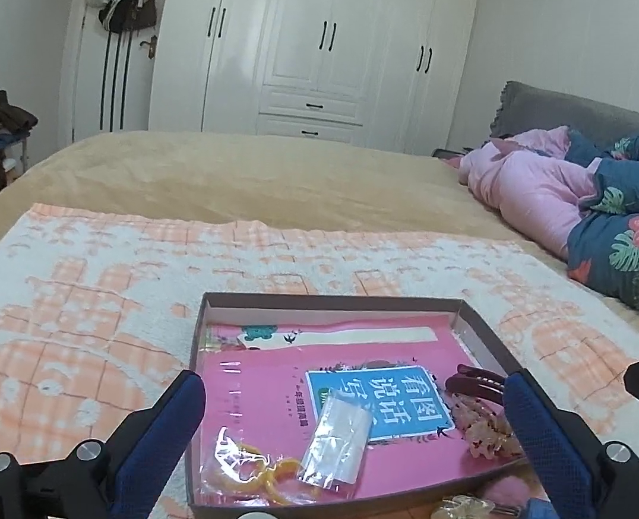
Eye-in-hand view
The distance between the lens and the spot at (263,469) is 21.3 cm.
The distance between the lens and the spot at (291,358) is 34.2 cm.
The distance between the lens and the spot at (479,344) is 37.8 cm.
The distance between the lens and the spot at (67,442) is 20.0 cm.
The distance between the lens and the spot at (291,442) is 25.3 cm.
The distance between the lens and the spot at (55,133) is 246.9 cm.
